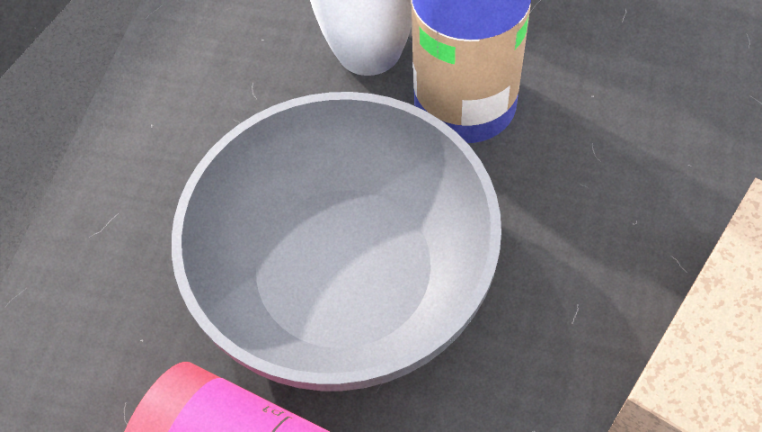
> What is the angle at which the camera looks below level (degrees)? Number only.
61
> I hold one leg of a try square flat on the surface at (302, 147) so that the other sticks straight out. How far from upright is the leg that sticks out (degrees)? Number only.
52
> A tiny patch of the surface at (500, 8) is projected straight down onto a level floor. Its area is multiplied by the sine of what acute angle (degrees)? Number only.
25
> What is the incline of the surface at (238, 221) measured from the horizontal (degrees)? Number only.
41
